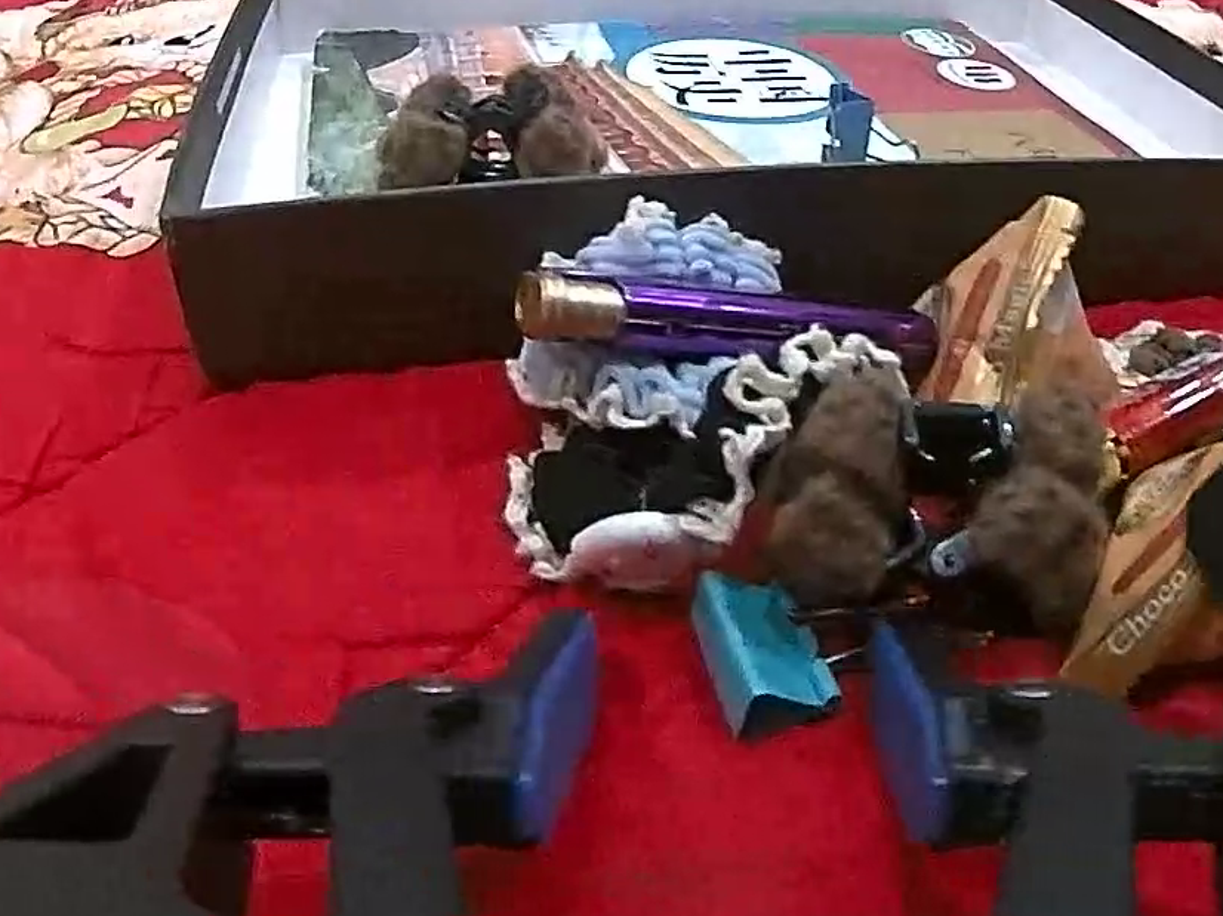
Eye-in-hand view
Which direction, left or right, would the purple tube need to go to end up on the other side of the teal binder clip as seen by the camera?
Right.
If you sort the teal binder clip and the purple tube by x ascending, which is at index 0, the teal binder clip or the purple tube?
The purple tube.
